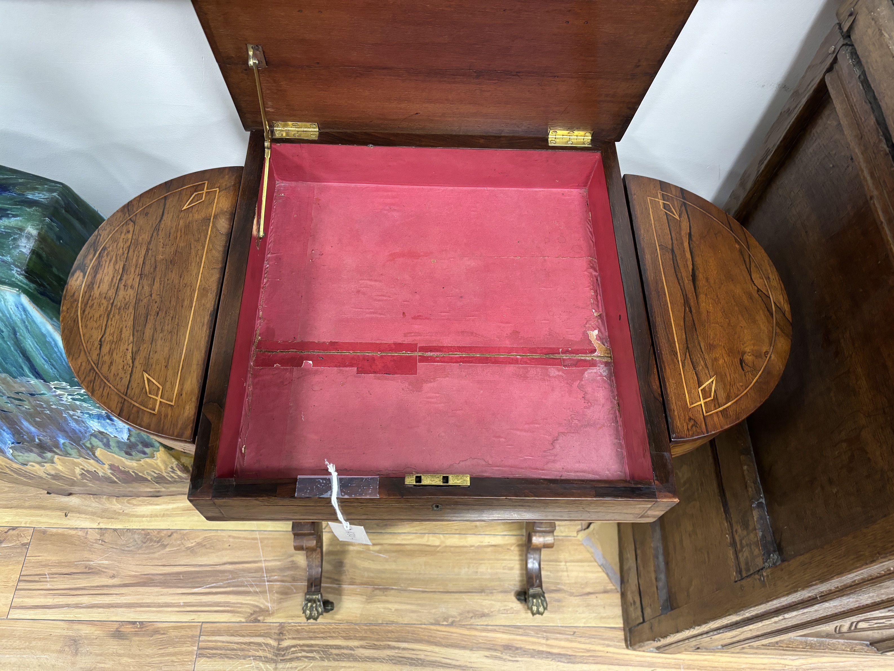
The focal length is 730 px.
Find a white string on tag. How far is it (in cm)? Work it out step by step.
Pixel: (336, 494)
Opposite edges: (325, 459), (345, 530)
Size in the image = sqrt((345 - 325)**2 + (530 - 459)**2) = 74 px
Actual size ~ 6.9 cm
Distance = focal length * actual size / size in the image = 730 * 6.9 / 74 = 68.1 cm
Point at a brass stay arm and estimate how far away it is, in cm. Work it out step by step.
Pixel: (257, 63)
Opposite edges: (257, 46), (262, 237)
Size in the image = sqrt((262 - 257)**2 + (237 - 46)**2) = 191 px
Actual size ~ 20.3 cm
Distance = focal length * actual size / size in the image = 730 * 20.3 / 191 = 77.6 cm
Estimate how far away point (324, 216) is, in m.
0.93
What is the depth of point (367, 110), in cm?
84.8
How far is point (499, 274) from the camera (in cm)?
90.9
